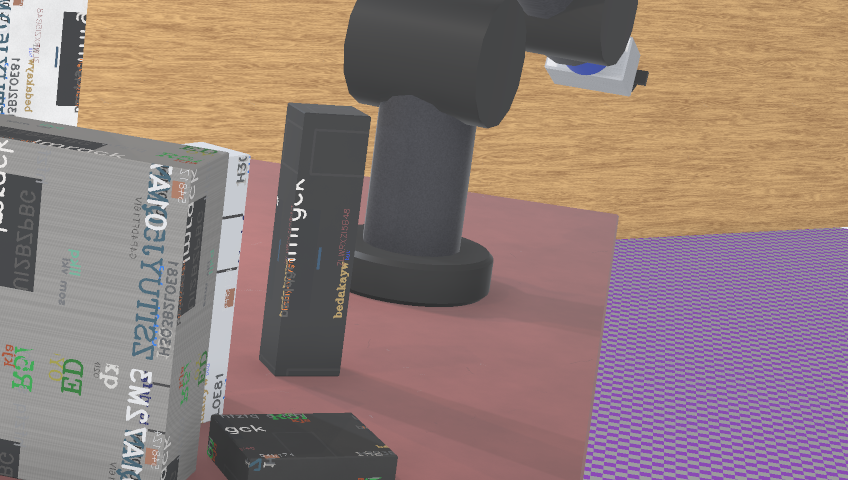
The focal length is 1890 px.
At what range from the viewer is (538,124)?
4744 millimetres

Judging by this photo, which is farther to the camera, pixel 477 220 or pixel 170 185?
pixel 477 220

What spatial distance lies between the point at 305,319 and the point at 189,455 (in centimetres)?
22.5

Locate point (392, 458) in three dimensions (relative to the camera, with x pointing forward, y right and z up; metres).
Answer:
(1.089, -0.018, -0.126)

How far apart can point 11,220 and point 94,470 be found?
0.144m

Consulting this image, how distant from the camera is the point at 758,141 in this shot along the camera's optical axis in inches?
207.06

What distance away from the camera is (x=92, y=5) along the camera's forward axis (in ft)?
12.820

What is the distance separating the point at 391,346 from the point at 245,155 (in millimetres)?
289

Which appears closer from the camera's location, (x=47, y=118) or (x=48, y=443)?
(x=48, y=443)

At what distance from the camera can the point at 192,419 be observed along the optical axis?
3.512 ft

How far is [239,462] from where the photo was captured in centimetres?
106.9

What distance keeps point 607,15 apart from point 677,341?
2470 millimetres

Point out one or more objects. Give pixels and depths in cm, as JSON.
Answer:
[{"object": "box", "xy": [314, 239], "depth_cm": 127.2}]

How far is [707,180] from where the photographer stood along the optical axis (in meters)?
5.174

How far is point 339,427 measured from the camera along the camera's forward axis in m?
1.124

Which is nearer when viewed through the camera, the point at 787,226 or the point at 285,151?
the point at 285,151

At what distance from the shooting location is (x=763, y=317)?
4.399 meters

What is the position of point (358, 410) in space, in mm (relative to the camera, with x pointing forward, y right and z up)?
(1240, -43, -112)
